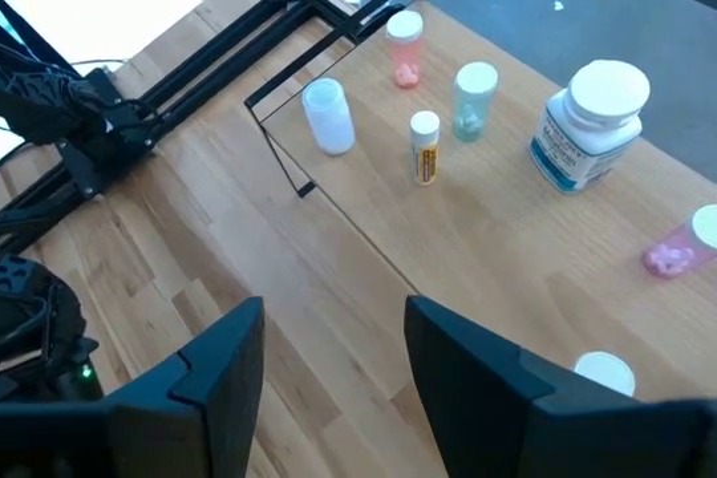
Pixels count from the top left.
**Seen from the wrist camera, is moving the white cap at x=405, y=24 toward the white-capped bottle at x=591, y=126 a move to the right or to the left?**
right

**Out of reach or not: with a 50cm straight-line reach from the fingertips, is the small bottle at x=426, y=120 out of reach?**
no

**can you tell me if the white cap at x=405, y=24 is down or up from the small bottle at x=426, y=120 in the picture?**
up

**The white-capped bottle at x=591, y=126 is the goal: which vertical direction on screen gets the white cap at x=405, y=24 there?**
down

